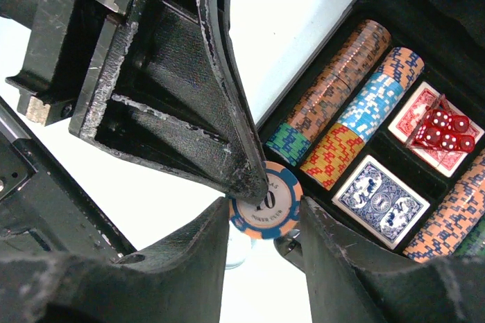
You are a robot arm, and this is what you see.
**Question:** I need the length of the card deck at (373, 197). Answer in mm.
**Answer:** 89 millimeters

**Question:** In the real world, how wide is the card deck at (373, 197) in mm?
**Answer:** 63 millimeters

